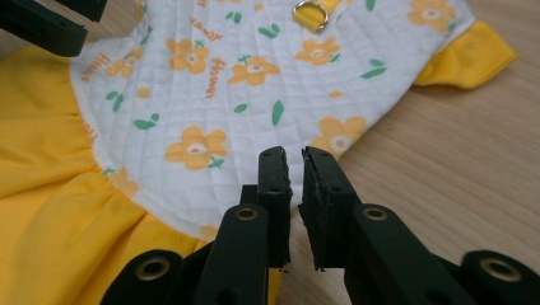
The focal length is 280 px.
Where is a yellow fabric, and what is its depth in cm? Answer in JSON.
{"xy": [471, 60], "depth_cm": 16.1}
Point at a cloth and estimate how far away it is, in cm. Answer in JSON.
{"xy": [75, 229], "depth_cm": 12.1}
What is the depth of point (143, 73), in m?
0.168
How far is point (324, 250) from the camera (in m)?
0.077
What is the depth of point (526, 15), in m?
0.190
